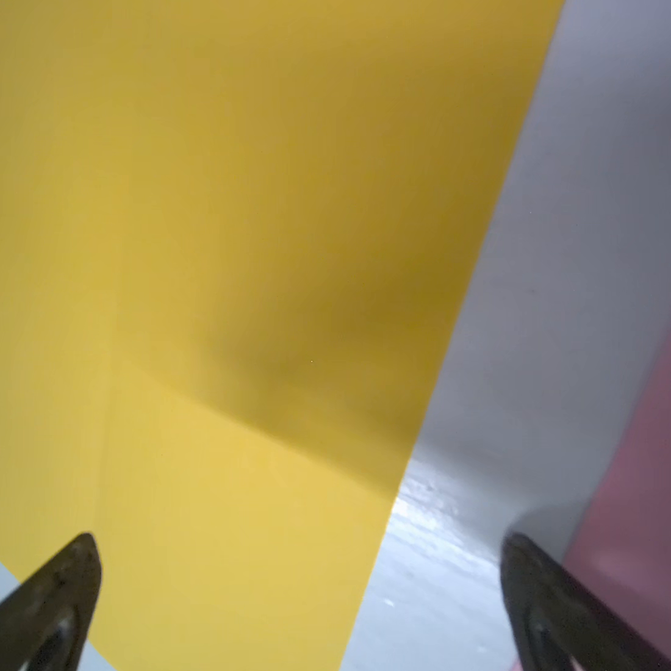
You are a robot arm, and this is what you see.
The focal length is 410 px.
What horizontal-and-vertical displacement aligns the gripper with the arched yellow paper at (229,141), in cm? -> left: 1.8 cm, up: 7.9 cm
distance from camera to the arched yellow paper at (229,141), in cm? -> 11.1 cm
